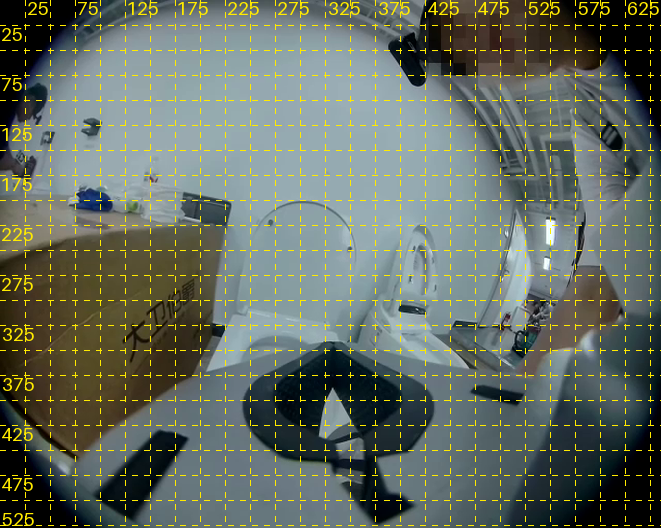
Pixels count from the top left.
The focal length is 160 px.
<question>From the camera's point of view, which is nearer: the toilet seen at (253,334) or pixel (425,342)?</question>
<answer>That would be the toilet seen at (253,334).</answer>
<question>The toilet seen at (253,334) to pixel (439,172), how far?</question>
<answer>Straight line: 59.1 in.</answer>
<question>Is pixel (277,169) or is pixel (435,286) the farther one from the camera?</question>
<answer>I'd go with pixel (435,286).</answer>
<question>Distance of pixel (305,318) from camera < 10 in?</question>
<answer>No</answer>
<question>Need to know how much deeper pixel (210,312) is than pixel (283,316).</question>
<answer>The gap is 6.4 in.</answer>
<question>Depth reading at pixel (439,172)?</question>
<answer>Somewhere near 37.7 in.</answer>
